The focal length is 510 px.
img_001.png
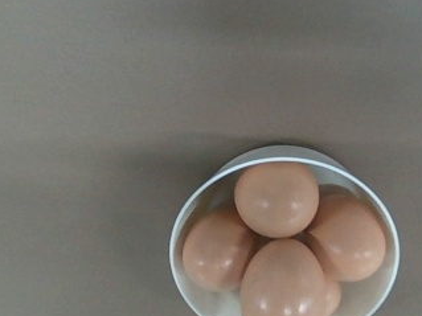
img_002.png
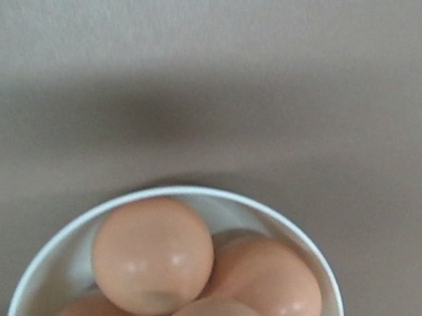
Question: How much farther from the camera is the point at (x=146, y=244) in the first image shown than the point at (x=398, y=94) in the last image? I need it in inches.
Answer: 4.2 in.

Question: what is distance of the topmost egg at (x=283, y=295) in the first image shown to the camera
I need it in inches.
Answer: ~9.3 in.

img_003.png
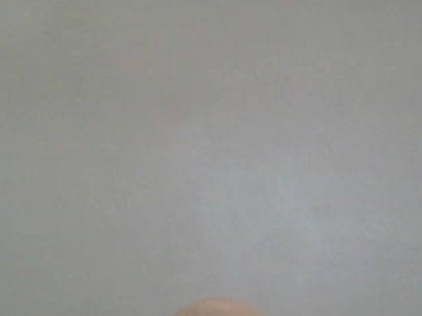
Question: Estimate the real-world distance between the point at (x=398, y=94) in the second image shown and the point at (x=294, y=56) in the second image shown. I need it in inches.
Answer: ~1.9 in.

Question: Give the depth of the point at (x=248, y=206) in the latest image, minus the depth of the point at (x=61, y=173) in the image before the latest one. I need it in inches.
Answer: 8.4 in.

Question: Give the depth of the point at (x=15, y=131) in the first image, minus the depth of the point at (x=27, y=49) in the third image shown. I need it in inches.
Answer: -6.6 in.

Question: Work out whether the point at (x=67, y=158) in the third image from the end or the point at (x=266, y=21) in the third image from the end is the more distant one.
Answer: The point at (x=67, y=158) in the third image from the end.

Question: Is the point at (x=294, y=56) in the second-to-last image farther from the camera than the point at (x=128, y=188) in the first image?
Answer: No.

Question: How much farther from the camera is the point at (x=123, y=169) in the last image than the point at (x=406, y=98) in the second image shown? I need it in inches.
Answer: 8.8 in.

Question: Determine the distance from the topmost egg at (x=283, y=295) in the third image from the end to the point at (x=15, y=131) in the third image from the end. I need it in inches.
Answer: ~6.9 in.

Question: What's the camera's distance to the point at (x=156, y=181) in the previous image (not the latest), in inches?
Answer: ~8.3 in.

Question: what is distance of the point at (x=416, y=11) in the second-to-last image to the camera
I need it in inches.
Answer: ~8.1 in.

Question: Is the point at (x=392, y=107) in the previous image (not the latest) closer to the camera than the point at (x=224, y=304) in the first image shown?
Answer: Yes.

